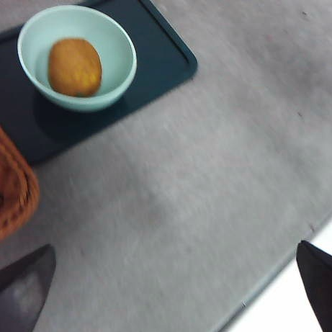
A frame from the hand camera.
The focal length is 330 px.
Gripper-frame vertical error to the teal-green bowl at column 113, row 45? up 3.0 in
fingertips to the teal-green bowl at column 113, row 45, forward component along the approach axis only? 12.4 in
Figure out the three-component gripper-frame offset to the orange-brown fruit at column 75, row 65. left 4.4 in, up 2.2 in and forward 10.6 in
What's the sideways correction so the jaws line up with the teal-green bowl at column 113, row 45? left 3.1 in
